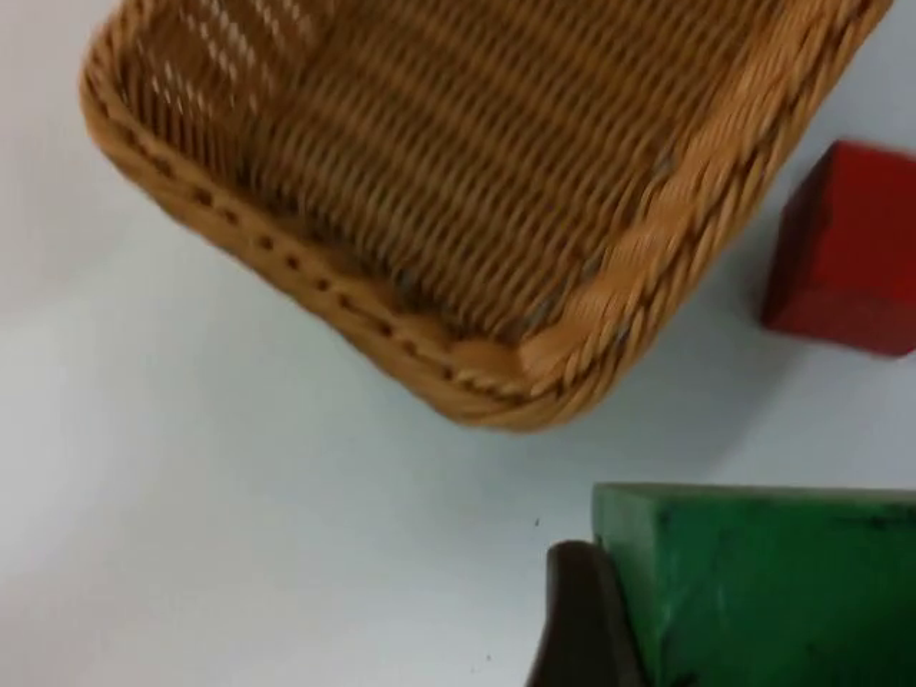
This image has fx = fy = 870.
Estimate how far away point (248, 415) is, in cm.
31.3
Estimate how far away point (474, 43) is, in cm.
32.9
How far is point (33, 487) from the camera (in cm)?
30.9
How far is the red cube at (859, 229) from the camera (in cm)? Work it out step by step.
Actual size ≈ 6.7 cm
Endpoints: (835, 342), (878, 146)
Size in the image = √((878 - 835)² + (342 - 146)²) = 201 px
Depth = focal length × actual size / size in the image = 870 × 6.7 / 201 = 29.0 cm
